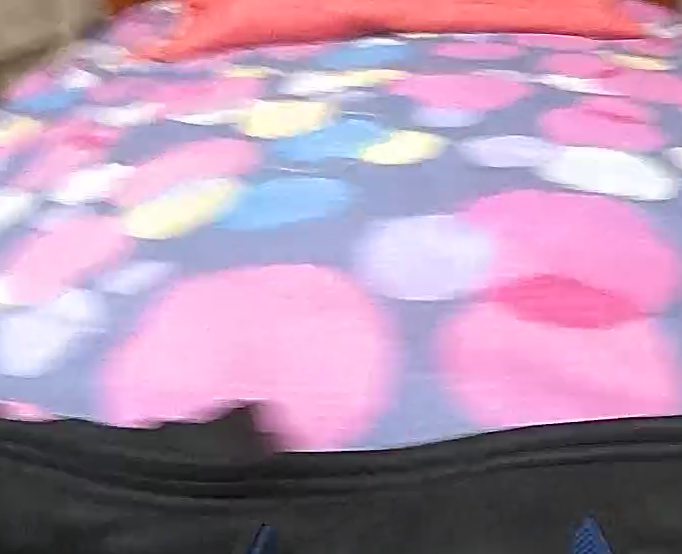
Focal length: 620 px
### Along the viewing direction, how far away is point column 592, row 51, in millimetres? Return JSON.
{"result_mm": 839}

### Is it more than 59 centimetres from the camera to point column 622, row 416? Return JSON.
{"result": false}

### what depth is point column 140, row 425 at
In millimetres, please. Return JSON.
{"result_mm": 282}

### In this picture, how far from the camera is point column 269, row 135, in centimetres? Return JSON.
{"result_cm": 60.3}

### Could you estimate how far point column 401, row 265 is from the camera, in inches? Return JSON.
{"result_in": 14.4}

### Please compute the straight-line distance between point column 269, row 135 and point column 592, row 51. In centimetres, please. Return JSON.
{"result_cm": 54.0}

